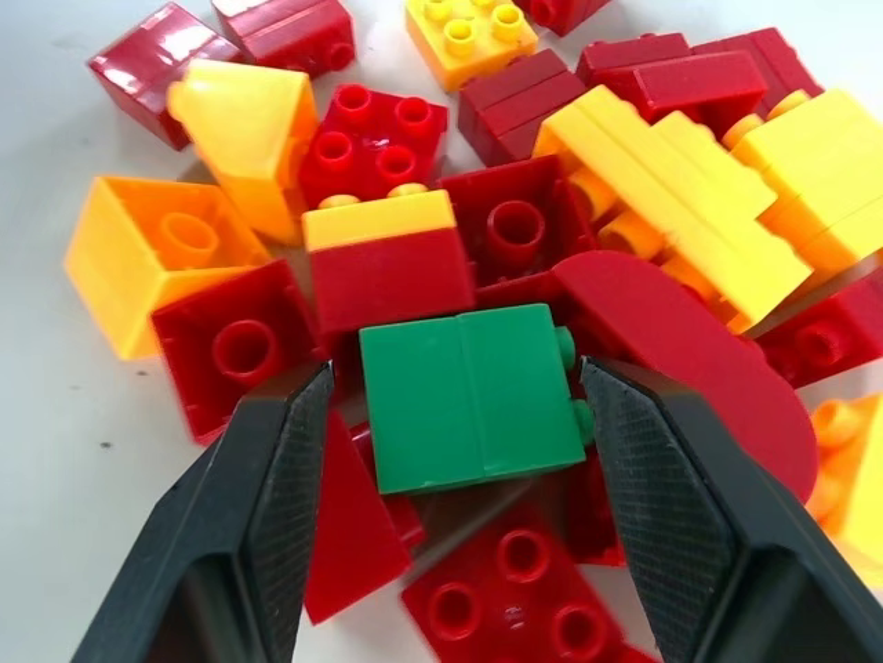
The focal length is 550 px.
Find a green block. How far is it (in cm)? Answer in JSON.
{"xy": [476, 398], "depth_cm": 9.6}
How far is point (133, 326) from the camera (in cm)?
10.9
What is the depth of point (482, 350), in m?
0.099
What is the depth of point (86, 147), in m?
0.144
